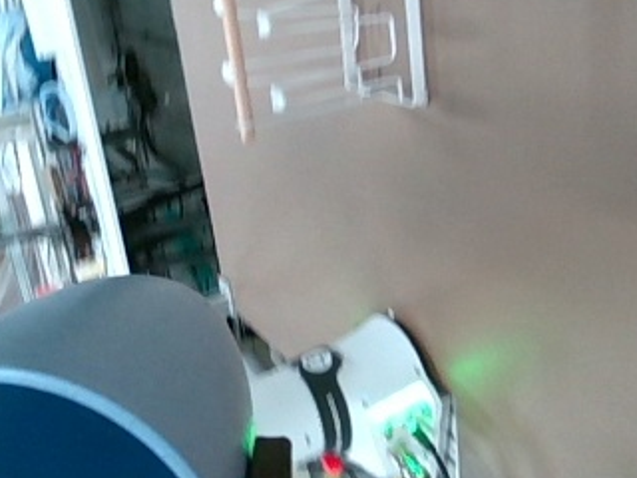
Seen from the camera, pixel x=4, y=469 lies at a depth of 0.197 meters.
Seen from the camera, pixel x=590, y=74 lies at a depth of 0.592 meters.
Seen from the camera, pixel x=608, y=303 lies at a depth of 0.651 meters.
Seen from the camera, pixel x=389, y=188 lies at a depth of 0.911 meters.
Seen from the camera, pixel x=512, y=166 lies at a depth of 0.706 meters.
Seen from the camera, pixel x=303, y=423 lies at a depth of 0.894 meters.
